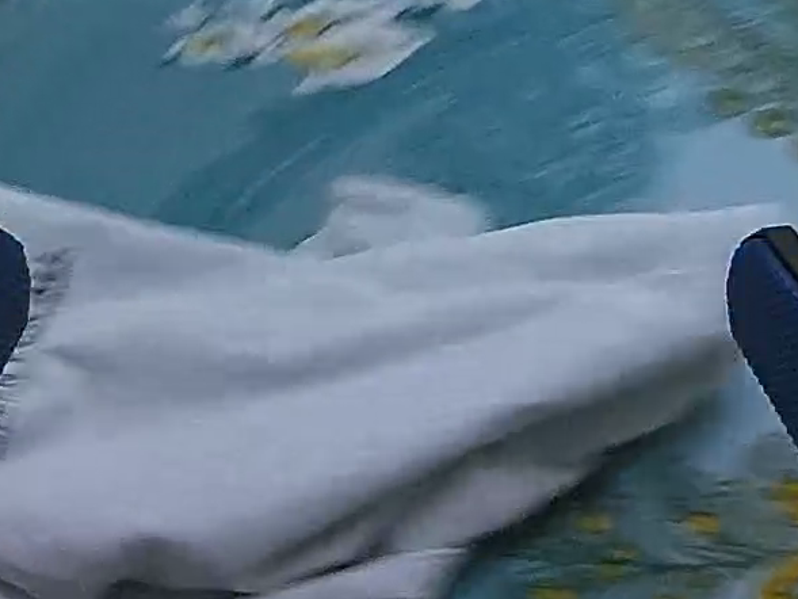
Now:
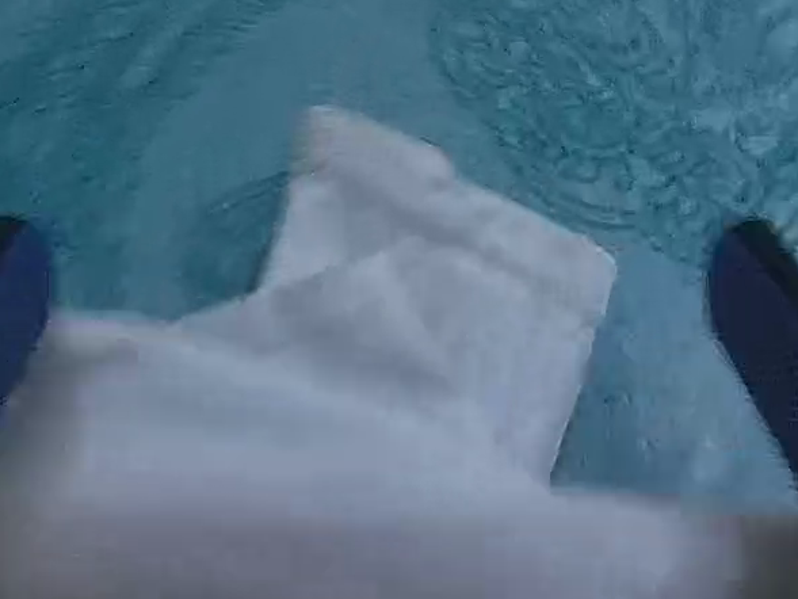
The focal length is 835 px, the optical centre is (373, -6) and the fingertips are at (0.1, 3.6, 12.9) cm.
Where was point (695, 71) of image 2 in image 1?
[529, 156]
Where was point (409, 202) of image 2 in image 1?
[378, 196]
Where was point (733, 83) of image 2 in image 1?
[550, 157]
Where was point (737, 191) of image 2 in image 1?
[554, 199]
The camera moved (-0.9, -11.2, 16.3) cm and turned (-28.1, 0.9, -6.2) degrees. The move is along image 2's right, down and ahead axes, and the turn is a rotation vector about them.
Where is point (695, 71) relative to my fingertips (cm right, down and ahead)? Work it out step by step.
In image 1: (529, 156)
Lens distortion: large, but it has little effect on this depth
Without the rotation = (529, 156) rotated by (28.1, -0.9, 6.2) degrees = (523, -246)
Shift in y = -246 - 71 = -317 px
Pixels from centre = -246 - (-6) = -240 px
Depth = (focal length * move down - pixels from centre * move ahead) / shift = (835 * (-11.2) - (-240) * 16.3) / (-317) = (-9352 - (-3912)) / (-317) = -5440 / (-317) = 17.2 cm
Right of the camera: about 7.0 cm
Down from the camera: about 1.7 cm
From the fingertips = (right, down, depth) - fingertips = (7.0, 1.7, 17.2) - (0.1, 3.6, 12.9) = (6.9, -1.9, 4.3) cm
Between the fingers? no
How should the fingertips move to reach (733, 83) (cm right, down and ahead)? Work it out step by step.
In image 1: (550, 157)
Lens distortion: large, but it has little effect on this depth
Without the rotation = (550, 157) rotated by (28.1, -0.9, 6.2) degrees = (544, -243)
Shift in y = -243 - 83 = -326 px
Pixels from centre = -243 - (-6) = -237 px
Depth = (focal length * move down - pixels from centre * move ahead) / shift = (835 * (-11.2) - (-237) * 16.3) / (-326) = (-9352 - (-3863.1)) / (-326) = -5488.9 / (-326) = 16.8 cm
Right of the camera: about 7.8 cm
Down from the camera: about 1.9 cm
From the fingertips = (right, down, depth) - fingertips = (7.8, 1.9, 16.8) - (0.1, 3.6, 12.9) = (7.7, -1.7, 3.9) cm
Between the fingers? no
